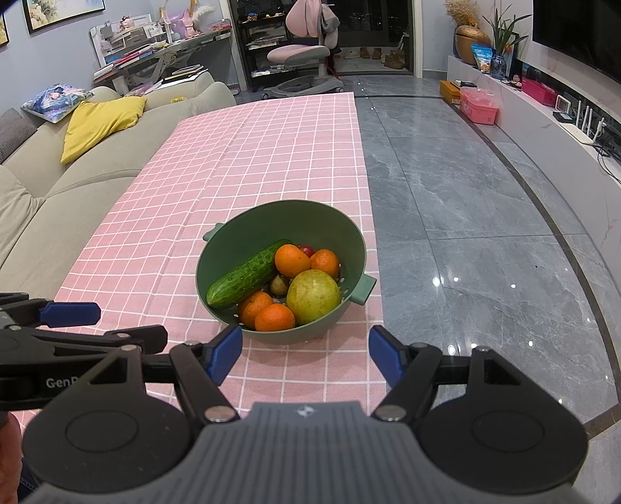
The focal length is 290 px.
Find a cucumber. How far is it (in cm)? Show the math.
Pixel: (247, 277)
Edges: (242, 263), (260, 289)
Size in pixels = sqrt((260 - 242)**2 + (289 - 263)**2) = 32 px
True size ~ 3.7 cm
Distance = focal length * true size / size in pixels = 290 * 3.7 / 32 = 33.5 cm
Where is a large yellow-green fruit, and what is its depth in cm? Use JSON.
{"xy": [314, 297], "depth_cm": 30.1}
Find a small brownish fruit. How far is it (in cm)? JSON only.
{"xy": [280, 285], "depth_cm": 36.3}
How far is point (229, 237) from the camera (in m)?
0.374
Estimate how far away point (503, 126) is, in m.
1.385
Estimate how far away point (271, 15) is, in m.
1.772
